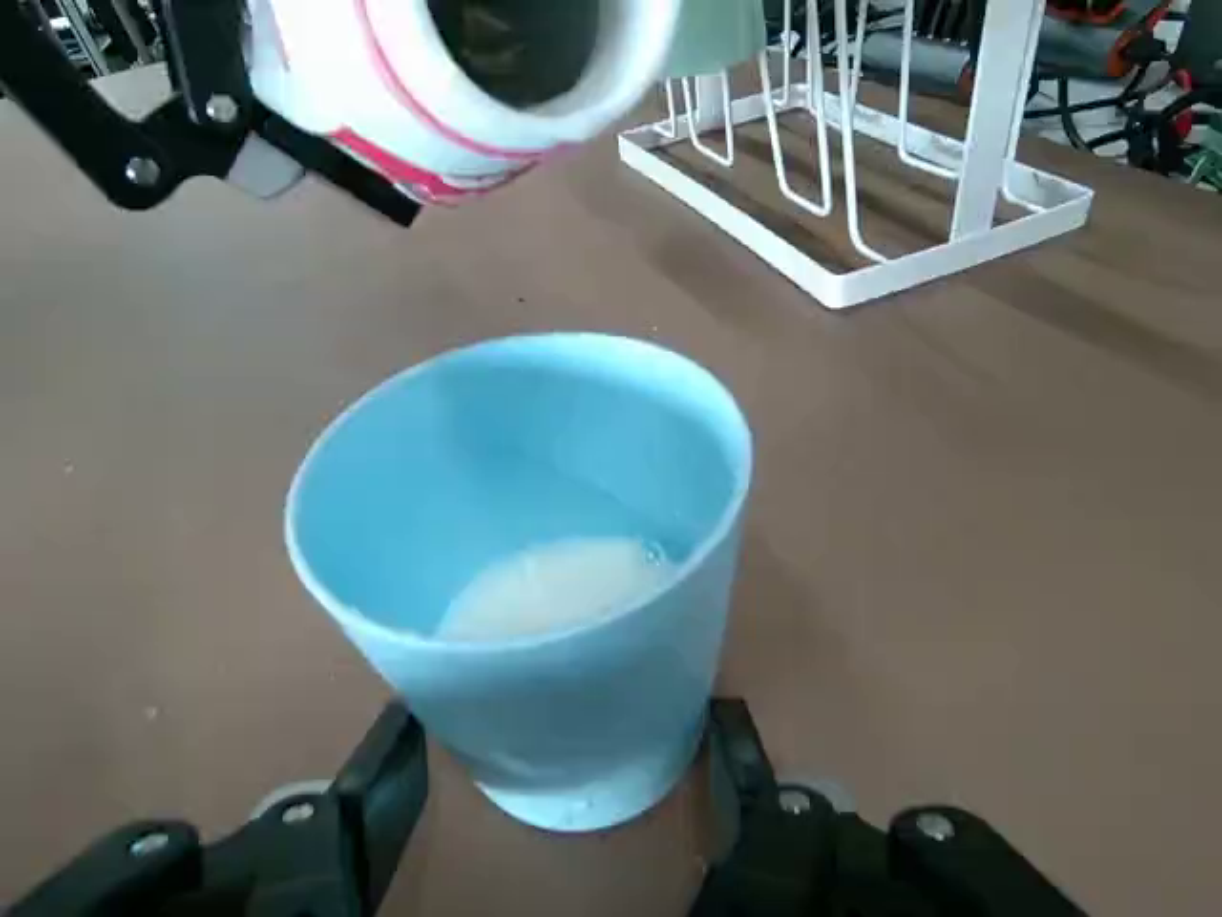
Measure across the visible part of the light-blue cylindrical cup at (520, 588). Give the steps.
True span ≈ 7.1 cm
Opposite edges: (400, 692), (735, 405)
Span in the image = √((735 − 400)² + (692 − 405)²) = 441 px
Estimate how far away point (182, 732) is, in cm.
19.1
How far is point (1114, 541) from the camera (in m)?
0.19
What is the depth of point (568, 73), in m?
0.12
